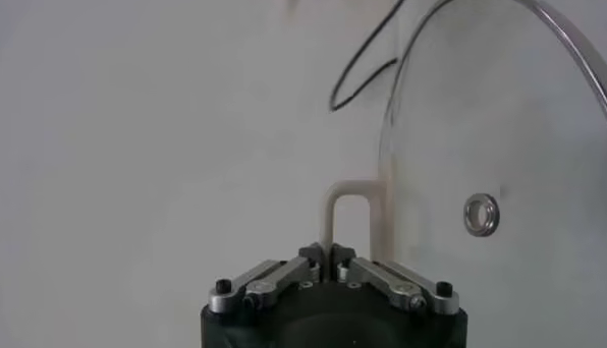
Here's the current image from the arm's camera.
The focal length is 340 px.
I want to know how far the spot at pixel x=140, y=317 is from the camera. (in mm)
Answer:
It's roughly 563 mm from the lens.
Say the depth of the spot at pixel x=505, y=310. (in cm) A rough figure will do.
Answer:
I'd say 30 cm.
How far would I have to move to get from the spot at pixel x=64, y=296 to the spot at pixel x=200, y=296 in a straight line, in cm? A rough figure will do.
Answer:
Somewhere around 23 cm.
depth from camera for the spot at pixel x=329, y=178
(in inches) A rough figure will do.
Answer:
The spot at pixel x=329, y=178 sits about 22 in away.
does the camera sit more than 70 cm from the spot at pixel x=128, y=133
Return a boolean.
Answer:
false
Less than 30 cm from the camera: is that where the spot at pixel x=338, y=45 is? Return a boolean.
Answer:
false
